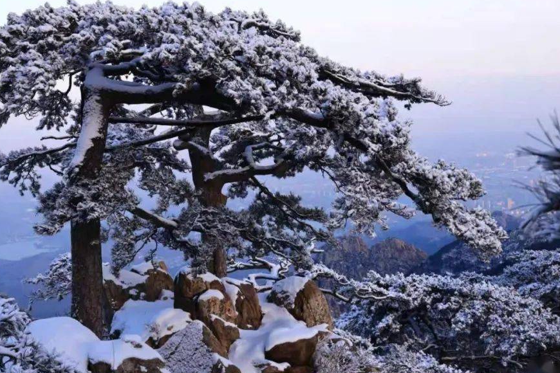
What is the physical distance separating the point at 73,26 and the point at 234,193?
25.4ft

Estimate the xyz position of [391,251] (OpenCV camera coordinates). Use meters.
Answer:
(14.33, 8.32, 58.68)

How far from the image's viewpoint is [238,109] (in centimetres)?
907

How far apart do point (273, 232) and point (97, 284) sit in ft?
19.5

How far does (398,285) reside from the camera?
15.6 m

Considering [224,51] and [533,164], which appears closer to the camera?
[533,164]

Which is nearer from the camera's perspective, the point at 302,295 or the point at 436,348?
the point at 302,295

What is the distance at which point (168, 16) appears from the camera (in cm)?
913

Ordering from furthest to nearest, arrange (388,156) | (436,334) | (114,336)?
(436,334) → (114,336) → (388,156)

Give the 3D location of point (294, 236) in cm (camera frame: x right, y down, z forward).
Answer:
(46, 158, 1450)

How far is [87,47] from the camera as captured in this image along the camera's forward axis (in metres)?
8.90

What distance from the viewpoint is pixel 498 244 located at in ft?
31.9

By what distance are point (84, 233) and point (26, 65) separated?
339cm

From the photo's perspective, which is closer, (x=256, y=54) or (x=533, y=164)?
(x=533, y=164)

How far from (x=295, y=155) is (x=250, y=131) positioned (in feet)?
9.41

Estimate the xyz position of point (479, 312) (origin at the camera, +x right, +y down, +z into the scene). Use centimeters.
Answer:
(625, 393, 1426)

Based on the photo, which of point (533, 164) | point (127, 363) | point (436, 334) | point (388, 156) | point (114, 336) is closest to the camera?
point (533, 164)

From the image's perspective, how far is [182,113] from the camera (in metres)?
13.5

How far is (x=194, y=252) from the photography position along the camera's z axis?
10.9m

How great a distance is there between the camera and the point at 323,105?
829 cm

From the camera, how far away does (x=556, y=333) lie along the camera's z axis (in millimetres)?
14591

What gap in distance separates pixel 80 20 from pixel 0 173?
4436mm

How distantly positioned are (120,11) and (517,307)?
1446 centimetres
